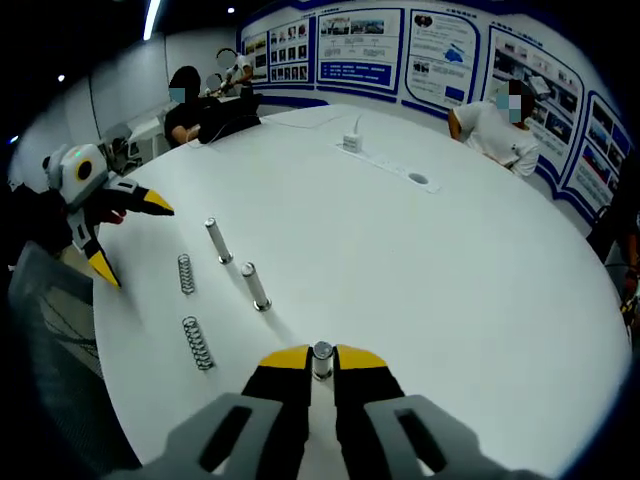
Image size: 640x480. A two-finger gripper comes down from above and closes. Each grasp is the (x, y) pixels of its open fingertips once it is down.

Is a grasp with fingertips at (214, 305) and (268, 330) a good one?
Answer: No

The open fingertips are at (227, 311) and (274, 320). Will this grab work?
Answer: No

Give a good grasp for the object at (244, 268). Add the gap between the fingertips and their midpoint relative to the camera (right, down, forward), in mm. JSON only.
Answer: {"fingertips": [[253, 317], [259, 267]], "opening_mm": 50, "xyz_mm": [-57, 37, 170]}

